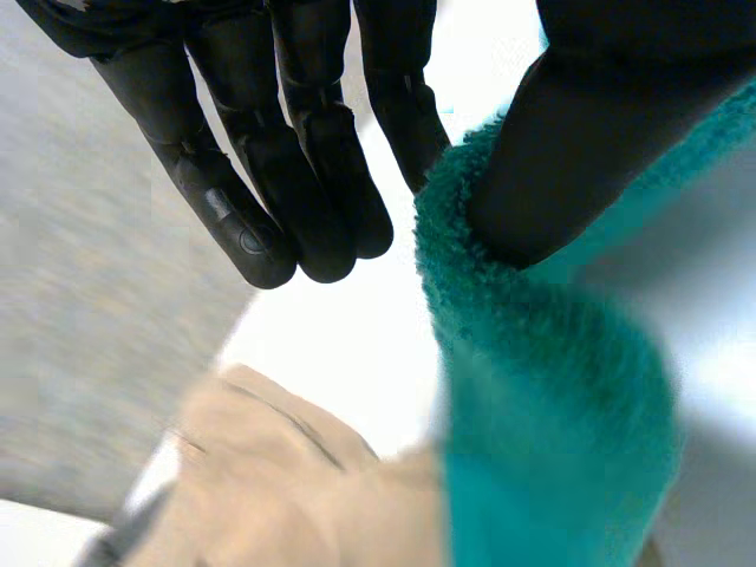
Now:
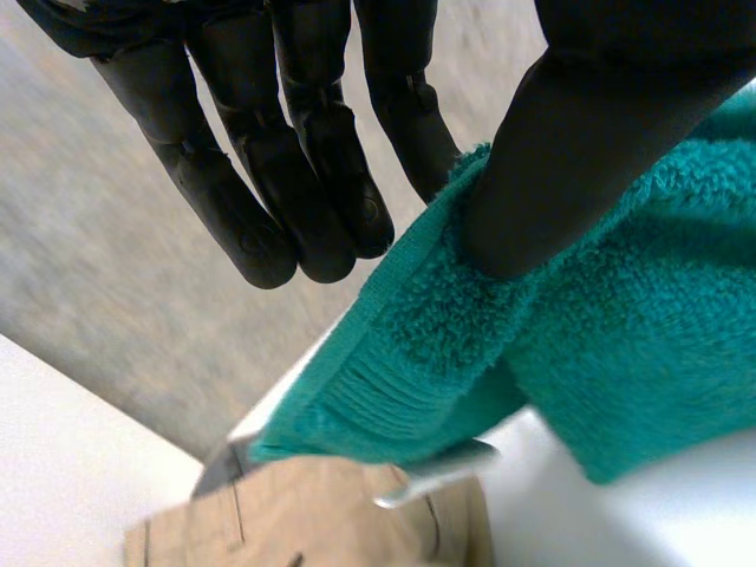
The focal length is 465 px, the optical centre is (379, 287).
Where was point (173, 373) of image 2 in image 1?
[54, 442]
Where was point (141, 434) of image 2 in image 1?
[27, 517]
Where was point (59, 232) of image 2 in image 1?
out of view
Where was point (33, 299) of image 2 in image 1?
out of view
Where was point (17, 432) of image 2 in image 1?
out of view
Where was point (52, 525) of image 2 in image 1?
out of view
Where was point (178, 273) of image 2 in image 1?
[31, 337]
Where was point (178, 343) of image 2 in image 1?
[52, 409]
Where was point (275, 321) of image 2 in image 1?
[158, 362]
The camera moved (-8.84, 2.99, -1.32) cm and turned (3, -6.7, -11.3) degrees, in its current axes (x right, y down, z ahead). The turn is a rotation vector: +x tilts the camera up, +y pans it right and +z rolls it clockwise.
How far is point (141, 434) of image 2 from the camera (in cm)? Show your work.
Same point in image 1: (27, 517)
Lens distortion: small
With the camera's turn undone = (27, 517) rotated by (-3, 6.7, 11.3) degrees = (62, 463)
Disparity in x = 62 − 141 = -79 px
Pixels from centre = 62 − 379 = -317 px
Depth = (focal length × move right − pixels from centre × move ahead) ÷ disparity = (465 × (-8.84) − (-317) × (-1.32)) ÷ (-79) = (-4110.6 − 418.44) ÷ (-79) = -4529.04 ÷ (-79) = 57.3 cm
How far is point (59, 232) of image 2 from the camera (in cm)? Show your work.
Same point in image 1: out of view, so can't triangulate
Depth by eye ≈ 52.4 cm
